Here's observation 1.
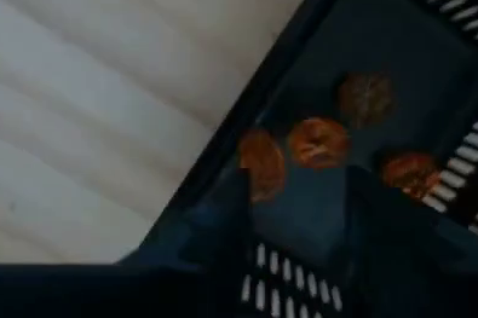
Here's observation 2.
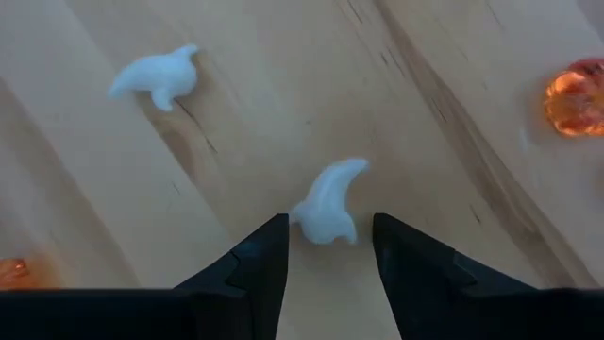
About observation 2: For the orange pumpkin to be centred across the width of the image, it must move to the left.
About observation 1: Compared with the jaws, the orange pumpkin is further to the right in the image.
